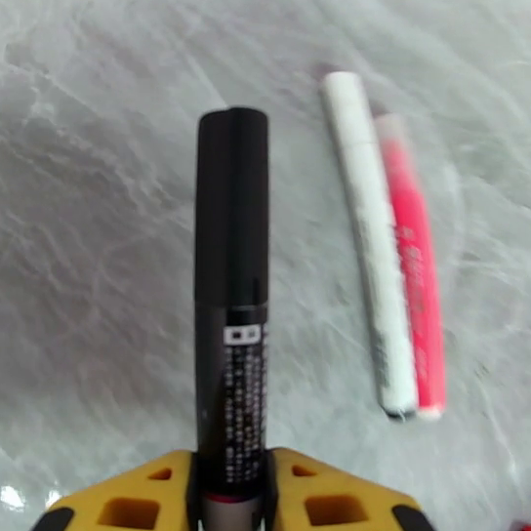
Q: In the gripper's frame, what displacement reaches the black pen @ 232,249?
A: left 0.3 centimeters; up 5.2 centimeters; forward 1.0 centimeters
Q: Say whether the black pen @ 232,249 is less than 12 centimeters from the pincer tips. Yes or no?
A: yes
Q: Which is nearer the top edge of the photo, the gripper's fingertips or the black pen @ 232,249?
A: the black pen @ 232,249
